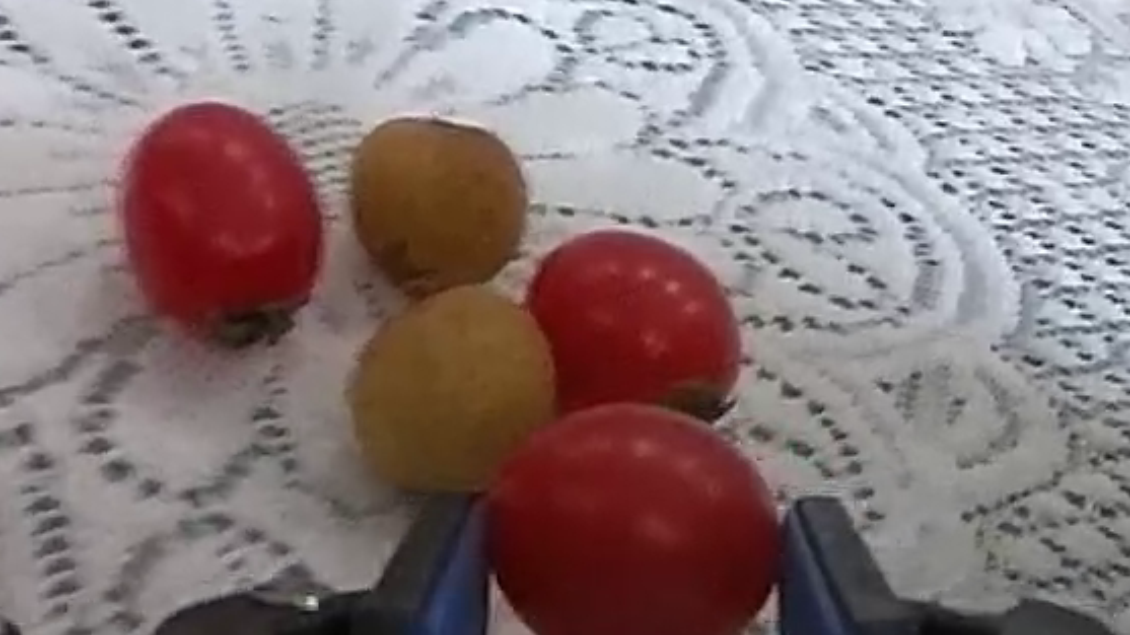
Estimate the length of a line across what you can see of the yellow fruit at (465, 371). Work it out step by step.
Real size ~ 2.9 cm
Opposite edges: (374, 469), (524, 310)
Size in pixels = sqrt((524 - 374)**2 + (469 - 310)**2) = 219 px
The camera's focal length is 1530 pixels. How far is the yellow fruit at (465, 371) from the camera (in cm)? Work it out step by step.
Distance = focal length * real size / size in pixels = 1530 * 2.9 / 219 = 20.3 cm
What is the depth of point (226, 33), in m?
0.280
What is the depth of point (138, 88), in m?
0.260
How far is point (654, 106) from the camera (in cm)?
30.4
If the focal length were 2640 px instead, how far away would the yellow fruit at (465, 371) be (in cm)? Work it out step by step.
Distance = focal length * real size / size in pixels = 2640 * 2.9 / 219 = 35.0 cm
